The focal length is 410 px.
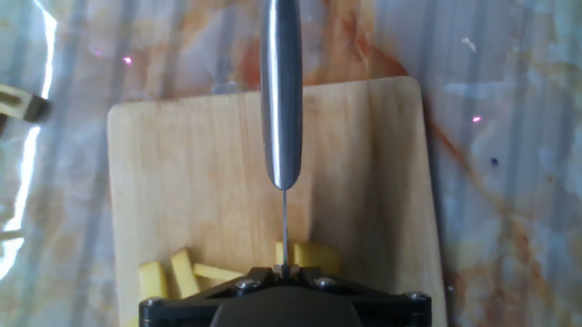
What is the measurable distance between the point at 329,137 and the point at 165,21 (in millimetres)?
160

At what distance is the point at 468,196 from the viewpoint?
0.326 m

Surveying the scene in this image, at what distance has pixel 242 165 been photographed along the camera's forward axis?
305 millimetres

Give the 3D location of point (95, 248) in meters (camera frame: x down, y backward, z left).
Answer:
(0.068, -0.316, 0.152)

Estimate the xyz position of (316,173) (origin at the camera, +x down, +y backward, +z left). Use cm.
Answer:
(1.0, -30.6, -1.7)

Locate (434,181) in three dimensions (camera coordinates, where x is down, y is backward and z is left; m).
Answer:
(0.017, -0.325, -0.111)

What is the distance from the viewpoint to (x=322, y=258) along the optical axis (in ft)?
0.982

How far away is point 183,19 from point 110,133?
0.106m

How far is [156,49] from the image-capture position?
1.067ft

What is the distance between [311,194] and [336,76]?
9.7cm

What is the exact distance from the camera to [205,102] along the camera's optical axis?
30.6 cm

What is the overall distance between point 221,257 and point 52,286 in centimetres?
13.4

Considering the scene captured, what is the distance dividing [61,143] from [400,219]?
26.6cm

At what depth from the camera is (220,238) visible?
0.987 ft

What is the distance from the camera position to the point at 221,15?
0.327m

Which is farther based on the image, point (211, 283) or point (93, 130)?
point (93, 130)

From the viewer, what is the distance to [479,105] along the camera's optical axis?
0.329m

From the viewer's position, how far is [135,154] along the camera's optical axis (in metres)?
0.301

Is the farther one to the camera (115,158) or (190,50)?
(190,50)
